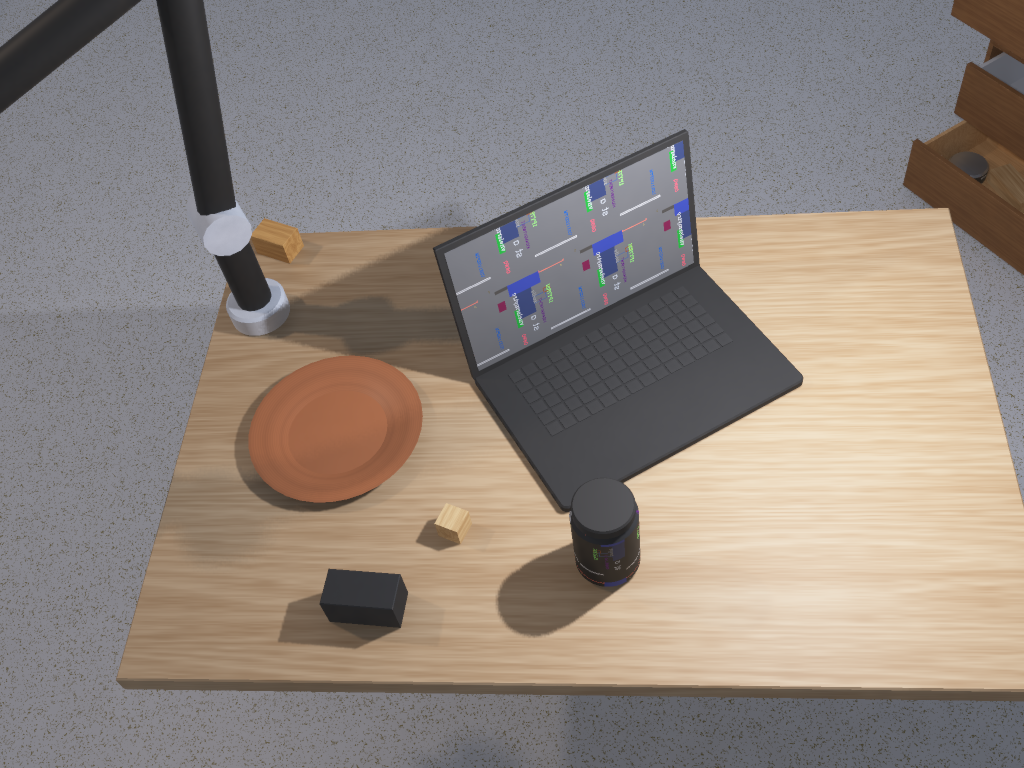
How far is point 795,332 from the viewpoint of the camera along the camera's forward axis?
138.8cm

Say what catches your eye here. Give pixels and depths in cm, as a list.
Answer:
- laptop (606, 324): 141.5 cm
- plate (335, 429): 137.3 cm

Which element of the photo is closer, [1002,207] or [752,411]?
[752,411]

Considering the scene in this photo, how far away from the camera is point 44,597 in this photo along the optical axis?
2.065 m

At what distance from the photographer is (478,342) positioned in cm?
135.3

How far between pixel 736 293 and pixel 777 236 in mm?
117

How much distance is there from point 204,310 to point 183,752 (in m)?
1.003

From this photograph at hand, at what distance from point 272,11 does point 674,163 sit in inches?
84.72

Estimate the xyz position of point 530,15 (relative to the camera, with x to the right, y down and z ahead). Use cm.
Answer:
(5.0, -100.2, 297.9)

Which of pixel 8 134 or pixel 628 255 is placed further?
pixel 8 134

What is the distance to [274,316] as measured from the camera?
4.817 feet

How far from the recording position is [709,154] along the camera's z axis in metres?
2.578

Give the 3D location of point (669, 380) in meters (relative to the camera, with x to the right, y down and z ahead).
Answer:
(0.194, -0.004, 1.351)

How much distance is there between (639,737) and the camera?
1785 millimetres

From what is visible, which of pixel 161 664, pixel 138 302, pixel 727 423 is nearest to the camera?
pixel 161 664

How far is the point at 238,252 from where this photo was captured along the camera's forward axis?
1.383 meters

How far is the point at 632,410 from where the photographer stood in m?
1.331

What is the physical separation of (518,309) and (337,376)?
25.5 cm
